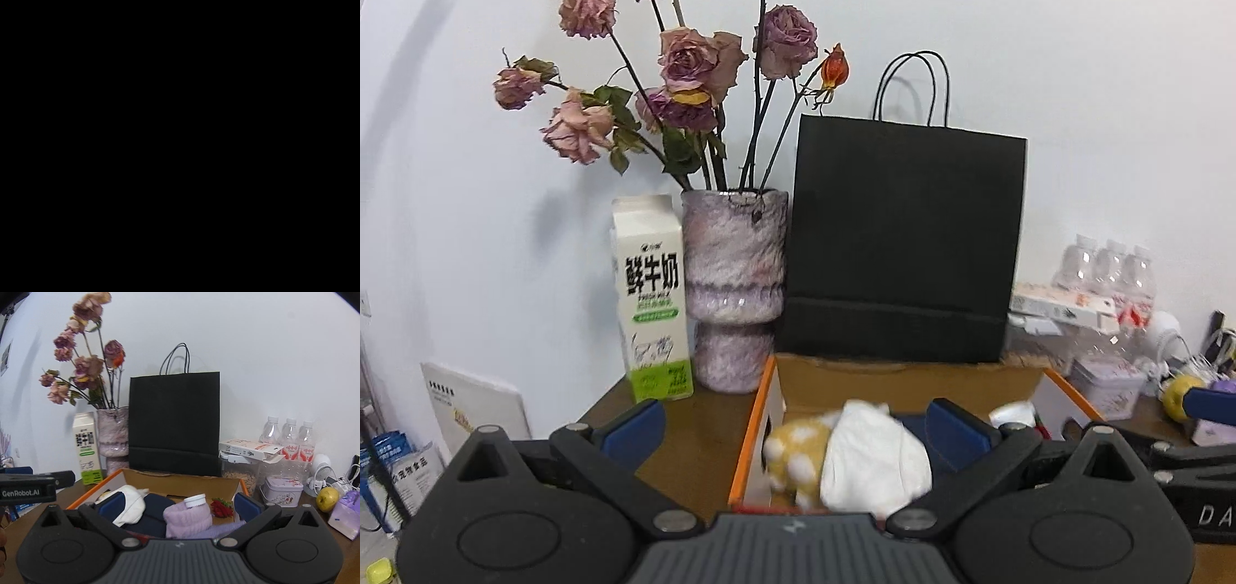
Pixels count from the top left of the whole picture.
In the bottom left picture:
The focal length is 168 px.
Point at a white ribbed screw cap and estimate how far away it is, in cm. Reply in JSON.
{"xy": [194, 500], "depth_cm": 29.3}
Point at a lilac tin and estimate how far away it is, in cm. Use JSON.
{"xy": [282, 491], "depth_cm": 36.3}
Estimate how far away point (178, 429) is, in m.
0.422
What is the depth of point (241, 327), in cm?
38.8
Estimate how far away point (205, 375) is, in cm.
36.1
